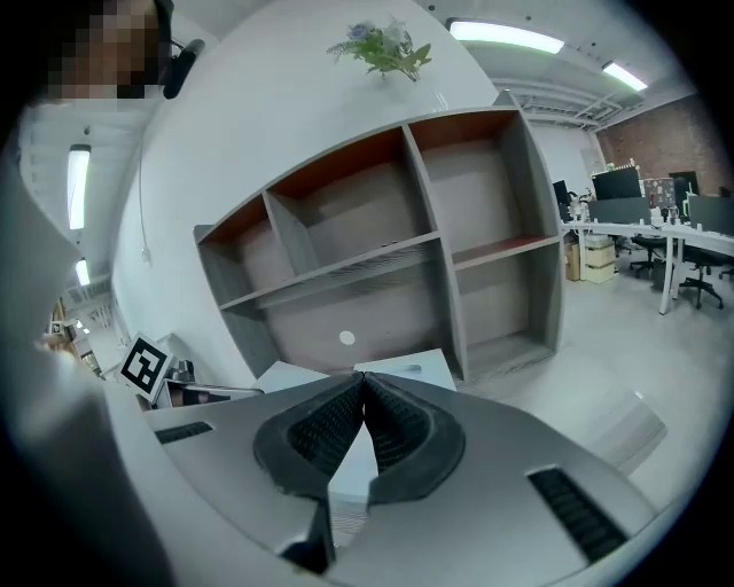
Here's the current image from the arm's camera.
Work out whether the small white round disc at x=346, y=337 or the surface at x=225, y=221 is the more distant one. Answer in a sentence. The small white round disc at x=346, y=337 is further away.
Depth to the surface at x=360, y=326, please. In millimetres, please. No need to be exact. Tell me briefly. Depth: 504 mm.
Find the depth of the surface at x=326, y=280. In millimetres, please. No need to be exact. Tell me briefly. Looks like 467 mm.
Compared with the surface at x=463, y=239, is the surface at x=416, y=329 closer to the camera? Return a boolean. false
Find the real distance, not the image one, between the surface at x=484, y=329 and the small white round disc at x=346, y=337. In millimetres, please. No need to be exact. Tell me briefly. 411 mm
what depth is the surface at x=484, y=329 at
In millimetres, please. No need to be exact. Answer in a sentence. I'd estimate 437 mm.
